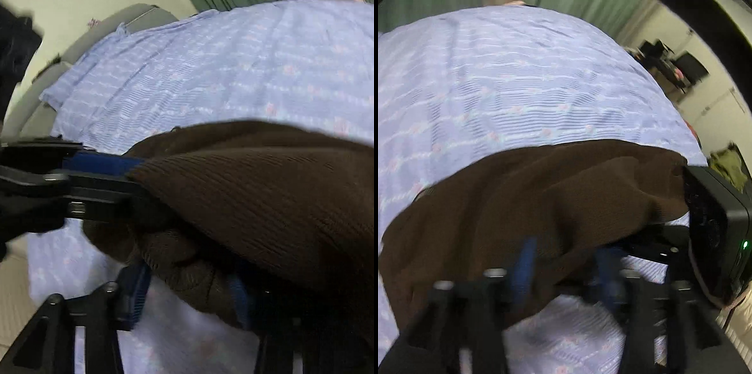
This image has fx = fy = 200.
What distance separates the spot at pixel (92,281) from the camera in cm? Round it. Say it as you would aloud.
Twenty-three centimetres.
camera to the spot at pixel (118,93) distance pls
Use cm. Round it. Say it as you would aloud.
Fifty-six centimetres.
i need the depth for the spot at pixel (296,56)
Use cm. Round it. Say it as you would aloud.
Twenty-three centimetres.
How far do you reckon the spot at pixel (296,56) is from the spot at pixel (247,86) in cm? Round it. Say it as you would aloud.
Twelve centimetres.
Tell me how far into the scene the spot at pixel (106,280) sits, measured from the camera. Use cm. Round it. Say it as you would aloud.
Twenty-two centimetres.
How far away from the viewer does the spot at pixel (105,269) sit in cm? Round it. Say it as you would aloud.
Twenty-three centimetres.
What's farther from the viewpoint: the spot at pixel (247,86) or the spot at pixel (275,216)?
The spot at pixel (247,86).
what is distance between the spot at pixel (275,216) and the spot at pixel (118,93)
Use cm. Round it. Say it as you would aloud.
Sixty-four centimetres.
